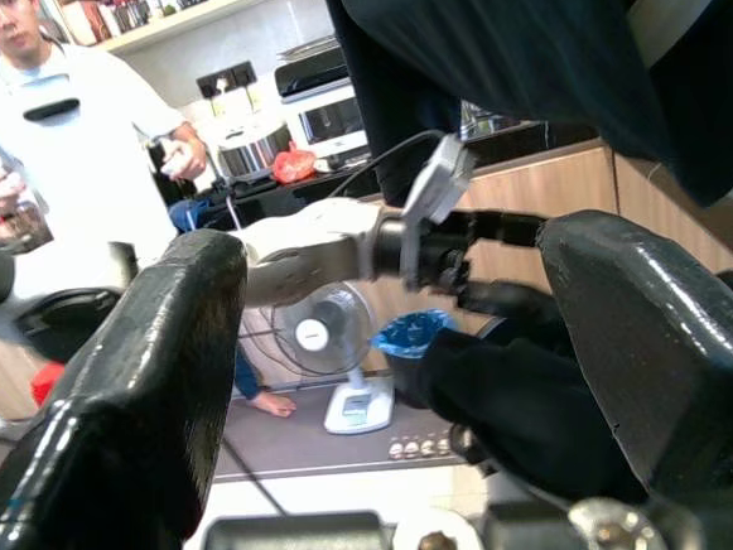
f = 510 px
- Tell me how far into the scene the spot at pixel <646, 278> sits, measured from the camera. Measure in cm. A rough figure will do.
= 7
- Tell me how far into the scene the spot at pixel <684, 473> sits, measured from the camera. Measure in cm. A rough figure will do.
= 7
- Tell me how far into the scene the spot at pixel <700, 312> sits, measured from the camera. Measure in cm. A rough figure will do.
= 6
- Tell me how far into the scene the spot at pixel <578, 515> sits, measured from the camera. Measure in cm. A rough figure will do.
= 6
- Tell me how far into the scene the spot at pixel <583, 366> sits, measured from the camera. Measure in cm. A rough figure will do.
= 9
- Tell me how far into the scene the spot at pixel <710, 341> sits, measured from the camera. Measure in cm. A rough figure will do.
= 6
